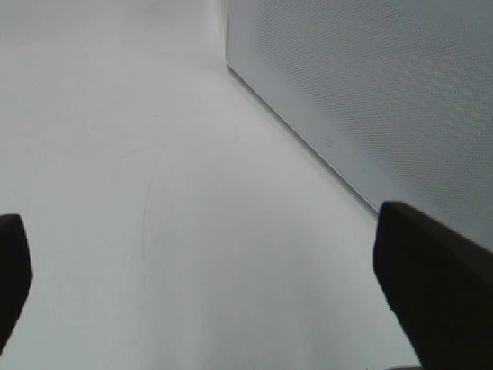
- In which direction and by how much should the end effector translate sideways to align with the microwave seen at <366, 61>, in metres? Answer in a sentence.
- The arm's lateral step to align the jaws with the microwave seen at <366, 61> is 0.130 meters to the right.
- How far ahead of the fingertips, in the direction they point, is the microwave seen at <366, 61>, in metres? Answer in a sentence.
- Along the gripper's pointing direction, the microwave seen at <366, 61> lies ahead of the fingertips by 0.243 meters.
